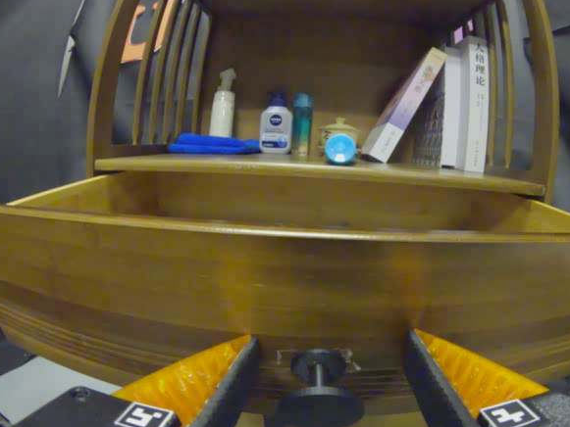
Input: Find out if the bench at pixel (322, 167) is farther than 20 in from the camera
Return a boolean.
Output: false
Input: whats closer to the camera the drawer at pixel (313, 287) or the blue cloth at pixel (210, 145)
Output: The drawer.
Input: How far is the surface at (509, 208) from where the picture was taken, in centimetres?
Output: Depth: 30.8 cm.
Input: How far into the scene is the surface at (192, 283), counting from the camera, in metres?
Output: 0.135 m, roughly.
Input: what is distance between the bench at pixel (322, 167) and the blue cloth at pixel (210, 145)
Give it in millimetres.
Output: Around 270 mm, point to point.
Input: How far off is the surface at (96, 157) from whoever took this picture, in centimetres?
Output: The camera is 32.6 cm from the surface at (96, 157).
